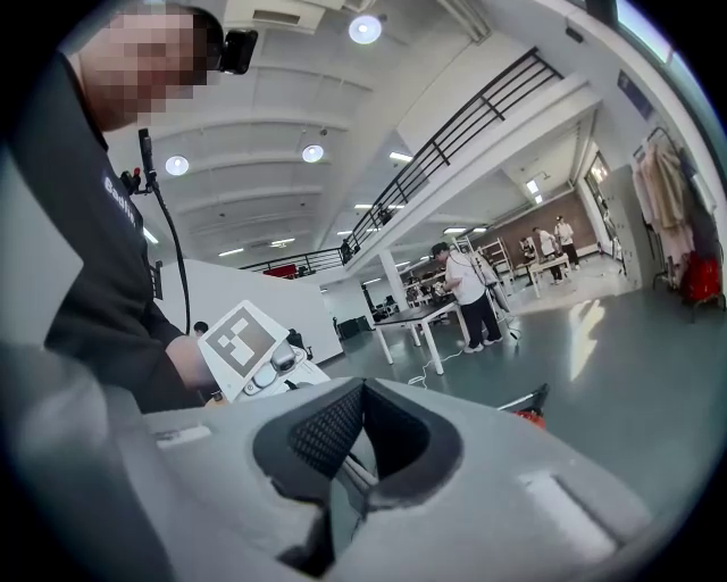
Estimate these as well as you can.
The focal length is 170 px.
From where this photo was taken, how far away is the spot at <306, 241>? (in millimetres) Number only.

8763

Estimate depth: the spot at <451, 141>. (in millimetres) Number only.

2351

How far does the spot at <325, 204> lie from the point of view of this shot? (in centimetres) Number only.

652.5

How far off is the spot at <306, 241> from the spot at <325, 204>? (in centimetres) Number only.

286.9

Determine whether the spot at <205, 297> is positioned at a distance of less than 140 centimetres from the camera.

nope

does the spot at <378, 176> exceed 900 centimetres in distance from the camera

nope

